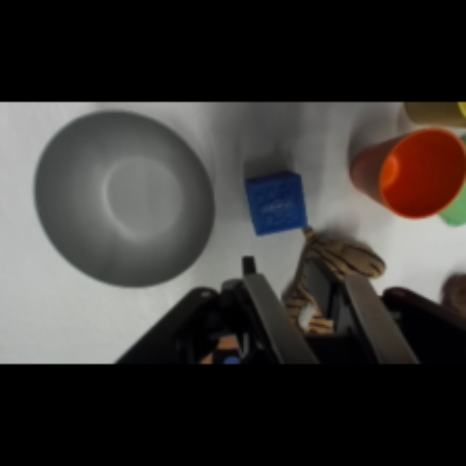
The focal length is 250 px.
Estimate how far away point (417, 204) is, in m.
0.26
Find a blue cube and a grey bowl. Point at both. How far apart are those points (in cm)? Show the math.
Blue cube: pixel (275, 202), depth ~ 26.4 cm
Grey bowl: pixel (123, 198), depth ~ 30.9 cm
Difference in the image plane ~ 17.9 cm
Depth difference = 30.9 - 26.4 = 4.5 cm
Straight-line distance = sqrt(difference in the image plane**2 + depth difference**2) = sqrt(17.9**2 + 4.5**2) = 18.5 cm
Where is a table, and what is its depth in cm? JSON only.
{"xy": [42, 302], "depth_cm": 35.1}
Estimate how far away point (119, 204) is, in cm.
31.1
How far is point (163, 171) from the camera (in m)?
0.30
